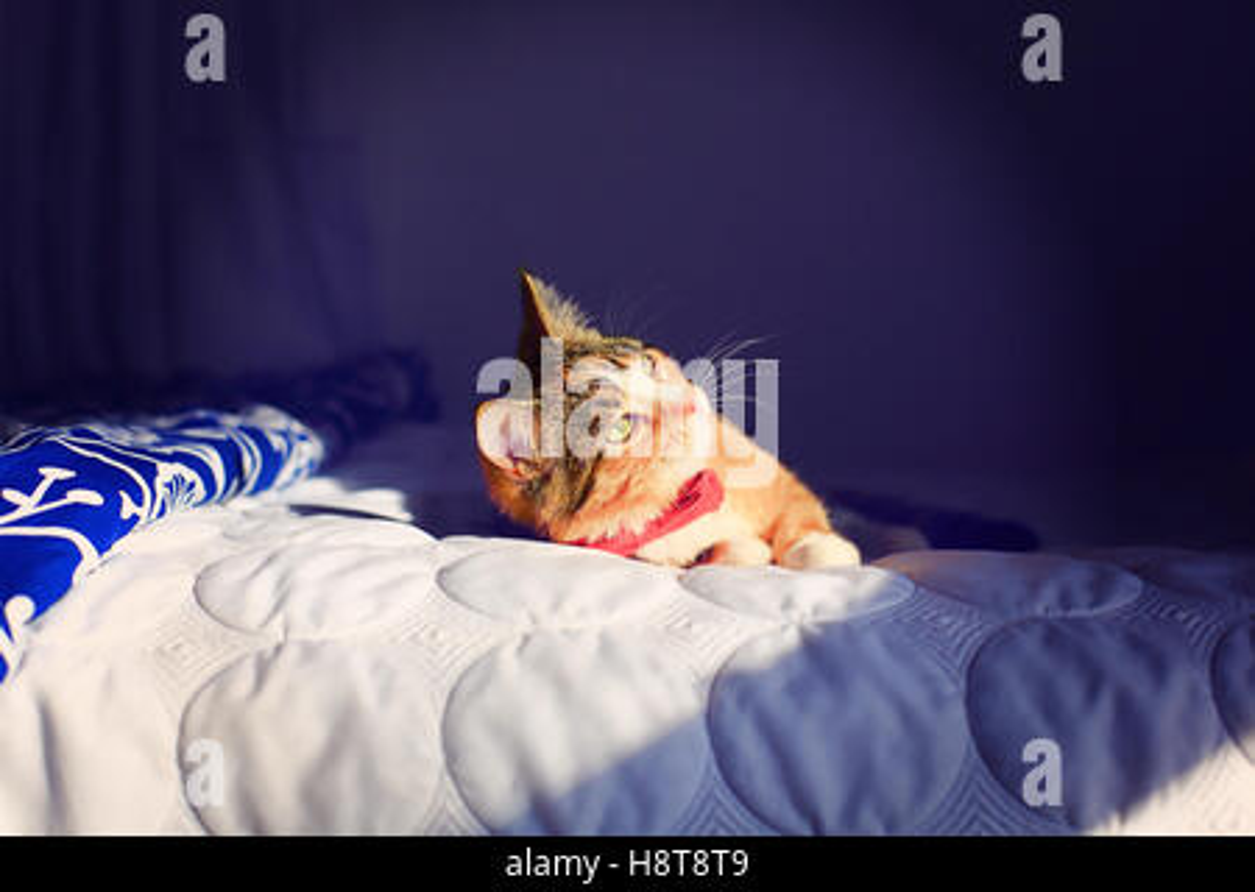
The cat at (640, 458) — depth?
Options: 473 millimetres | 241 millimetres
473 millimetres
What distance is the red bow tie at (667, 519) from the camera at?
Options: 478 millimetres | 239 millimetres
478 millimetres
